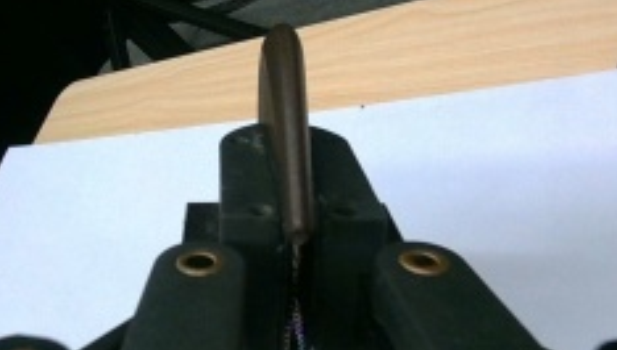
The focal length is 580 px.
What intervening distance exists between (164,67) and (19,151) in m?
0.17

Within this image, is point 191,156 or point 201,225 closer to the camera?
point 201,225

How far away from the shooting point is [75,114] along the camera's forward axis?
556 mm

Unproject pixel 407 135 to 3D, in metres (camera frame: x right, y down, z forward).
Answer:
(0.051, -0.021, 0.312)

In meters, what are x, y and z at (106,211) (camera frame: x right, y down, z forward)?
(-0.150, 0.028, 0.413)

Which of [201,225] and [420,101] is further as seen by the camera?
[420,101]

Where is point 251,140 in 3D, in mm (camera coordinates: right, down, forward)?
(-11, -6, 106)

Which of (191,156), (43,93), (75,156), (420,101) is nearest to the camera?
(420,101)

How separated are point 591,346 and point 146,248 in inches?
10.02

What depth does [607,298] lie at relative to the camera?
230mm

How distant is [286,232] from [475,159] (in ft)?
0.72

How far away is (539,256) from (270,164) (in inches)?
7.36

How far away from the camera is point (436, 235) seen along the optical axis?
276 mm

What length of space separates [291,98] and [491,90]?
0.23m

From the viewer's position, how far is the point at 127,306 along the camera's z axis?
0.35 m

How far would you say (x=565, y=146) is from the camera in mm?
266

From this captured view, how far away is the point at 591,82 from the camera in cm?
27.3

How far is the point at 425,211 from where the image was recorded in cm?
28.4

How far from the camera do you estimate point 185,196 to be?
1.240 ft

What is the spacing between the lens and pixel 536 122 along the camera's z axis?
0.28 m

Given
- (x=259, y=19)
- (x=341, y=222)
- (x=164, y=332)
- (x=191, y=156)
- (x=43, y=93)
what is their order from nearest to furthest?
(x=164, y=332)
(x=341, y=222)
(x=191, y=156)
(x=43, y=93)
(x=259, y=19)

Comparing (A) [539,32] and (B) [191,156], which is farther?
(B) [191,156]

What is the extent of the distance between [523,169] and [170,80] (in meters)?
0.33
